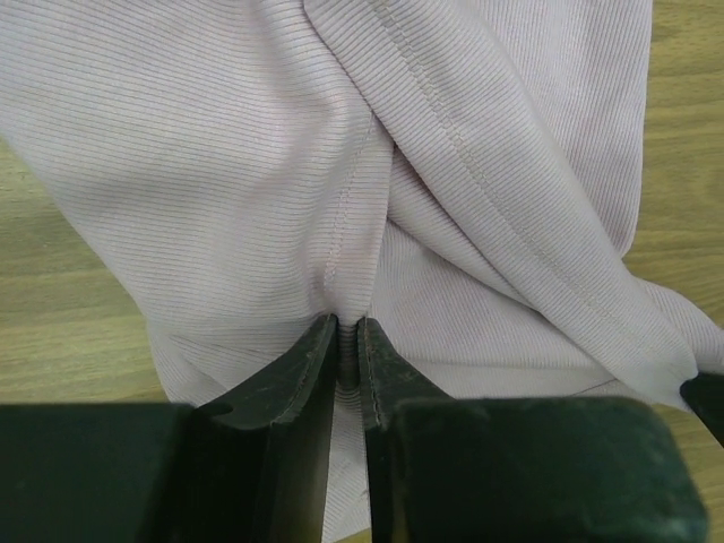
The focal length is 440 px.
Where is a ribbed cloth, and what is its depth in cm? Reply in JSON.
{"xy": [421, 164], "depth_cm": 14.7}
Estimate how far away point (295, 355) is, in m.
0.10
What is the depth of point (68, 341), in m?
0.16
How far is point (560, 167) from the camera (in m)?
0.15
